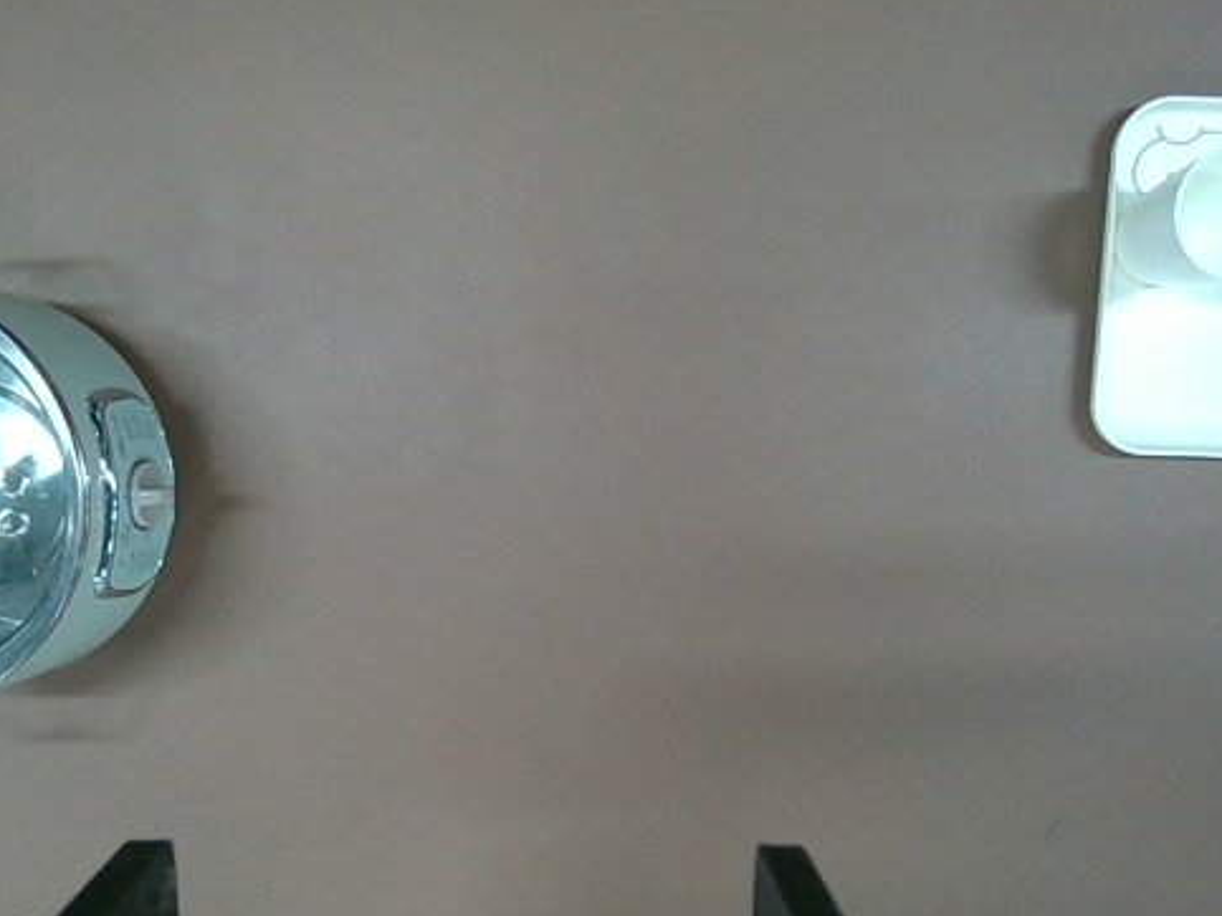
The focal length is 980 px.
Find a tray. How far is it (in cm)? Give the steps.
Position in the image: (1203, 393)
Opposite edges: (1208, 97), (1208, 456)
Span in the image = 456 - 97 = 359 px
Physical span ≈ 22.4 cm
Distance = focal length · physical span / span in the image = 980 · 22.4 / 359 = 61.1 cm
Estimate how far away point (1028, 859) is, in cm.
66.0
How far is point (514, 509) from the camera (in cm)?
65.3
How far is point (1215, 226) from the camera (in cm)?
54.6
